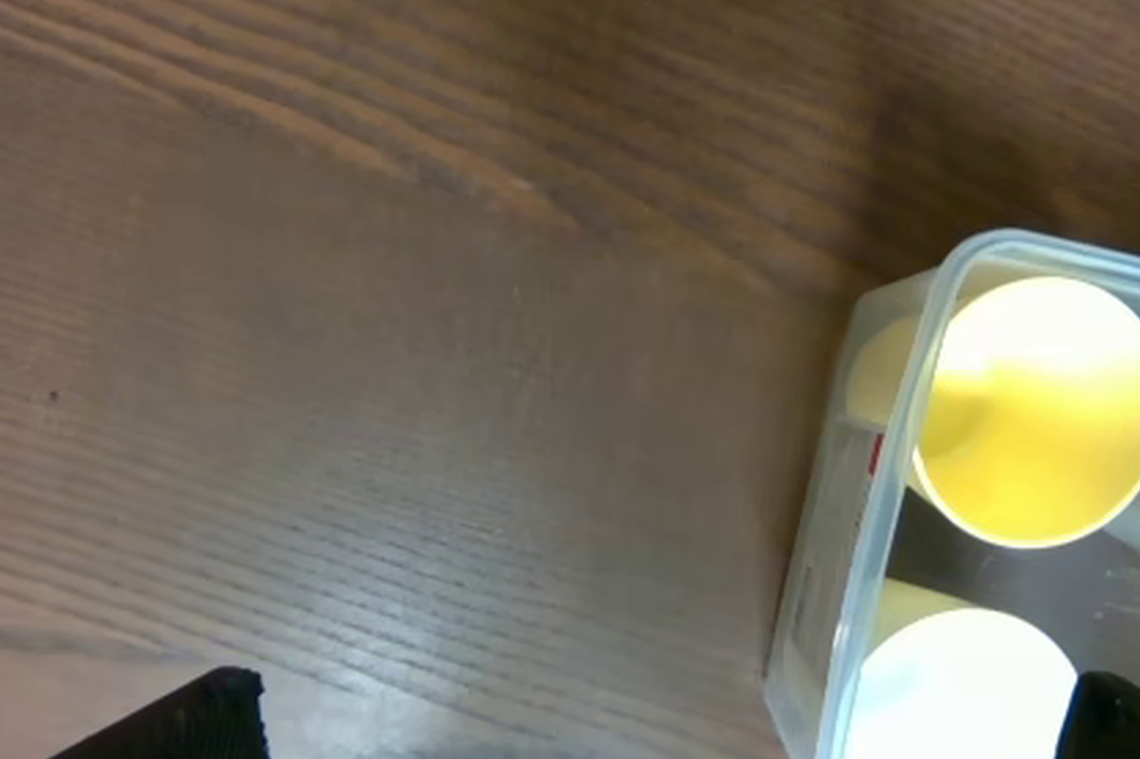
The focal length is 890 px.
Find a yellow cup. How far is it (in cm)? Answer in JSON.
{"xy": [1042, 426], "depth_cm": 29.5}
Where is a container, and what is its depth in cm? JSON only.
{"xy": [1133, 620], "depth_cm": 35.3}
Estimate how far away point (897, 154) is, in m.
0.328
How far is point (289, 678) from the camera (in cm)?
31.4
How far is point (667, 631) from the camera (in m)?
0.330
